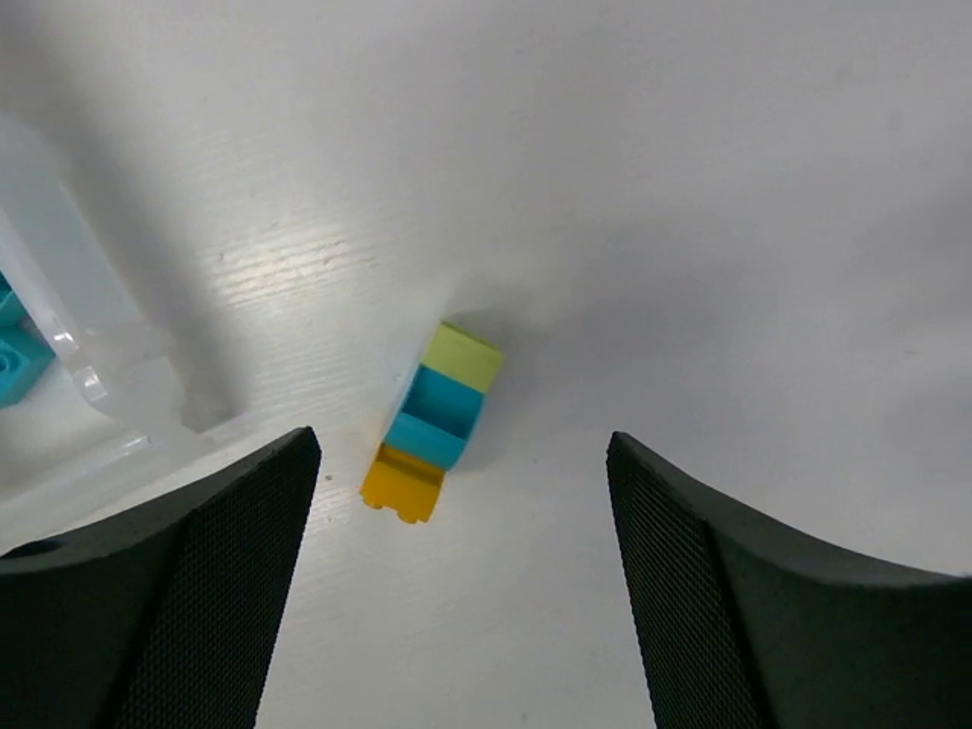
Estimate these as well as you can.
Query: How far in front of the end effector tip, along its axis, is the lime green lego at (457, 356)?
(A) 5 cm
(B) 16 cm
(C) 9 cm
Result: C
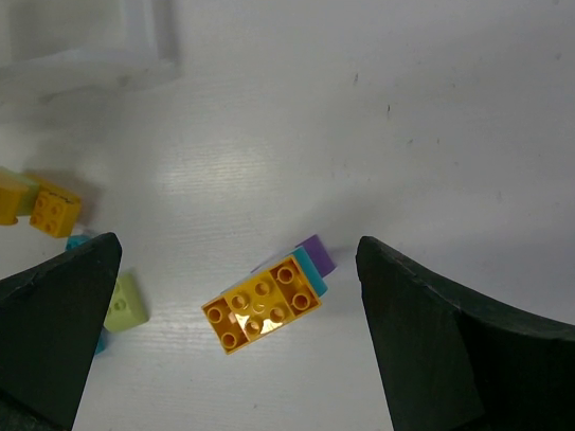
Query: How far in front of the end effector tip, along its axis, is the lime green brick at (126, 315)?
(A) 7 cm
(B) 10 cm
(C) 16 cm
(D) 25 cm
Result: A
